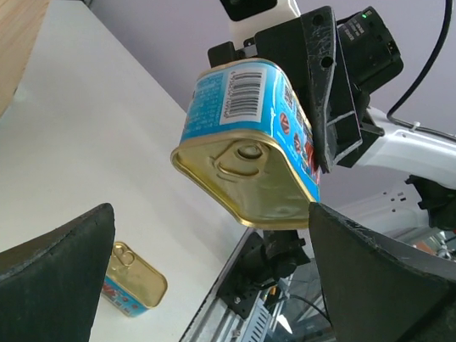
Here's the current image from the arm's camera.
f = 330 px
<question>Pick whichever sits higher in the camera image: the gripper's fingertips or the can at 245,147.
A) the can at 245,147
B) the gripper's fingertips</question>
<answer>A)</answer>
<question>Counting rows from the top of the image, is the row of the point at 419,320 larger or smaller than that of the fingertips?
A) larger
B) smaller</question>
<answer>A)</answer>
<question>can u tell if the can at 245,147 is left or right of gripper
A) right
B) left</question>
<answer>A)</answer>
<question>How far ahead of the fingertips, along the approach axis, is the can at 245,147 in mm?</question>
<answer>16 mm</answer>
